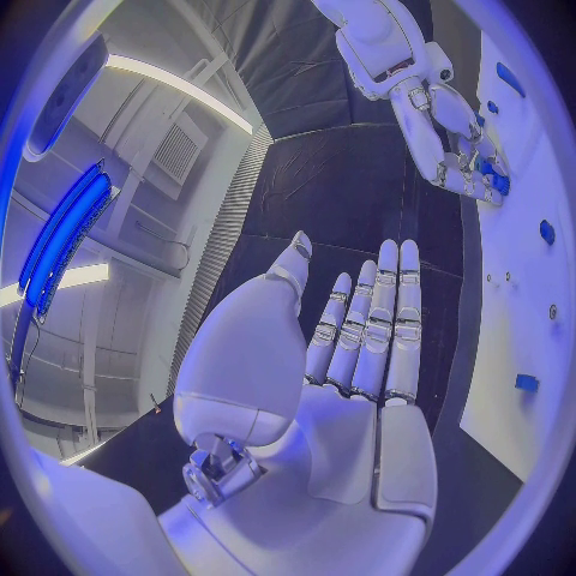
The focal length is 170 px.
[INFO] line length the spot at pixel (288, 138) to the spot at pixel (184, 262) (metres): 1.39
[INFO] the spot at pixel (173, 365) range from camera (metres): 1.18
[INFO] viewer distance to the spot at pixel (184, 262) (metres): 1.47
[INFO] the spot at pixel (216, 205) distance from viewpoint (metres): 1.50
[INFO] the spot at pixel (174, 306) range from camera (metres): 1.36
[INFO] depth at the spot at pixel (187, 211) (metres): 1.58
[INFO] sensor-to-spot at pixel (288, 138) distance (metres): 1.18
